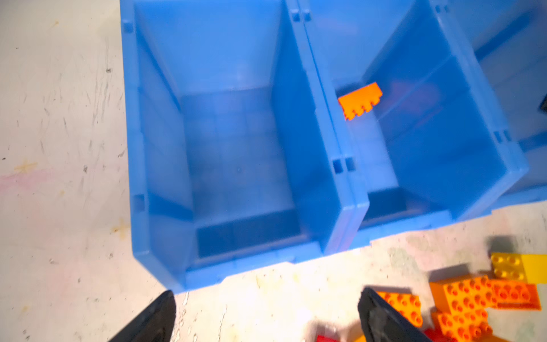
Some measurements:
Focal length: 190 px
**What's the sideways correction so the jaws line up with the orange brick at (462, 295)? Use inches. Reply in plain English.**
The side-to-side move that centers the gripper on the orange brick at (462, 295) is 9.2 inches right.

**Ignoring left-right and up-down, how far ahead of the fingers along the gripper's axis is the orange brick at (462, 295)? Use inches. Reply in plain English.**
In the pointing direction, the distance still to close between the jaws and the orange brick at (462, 295) is 3.3 inches.

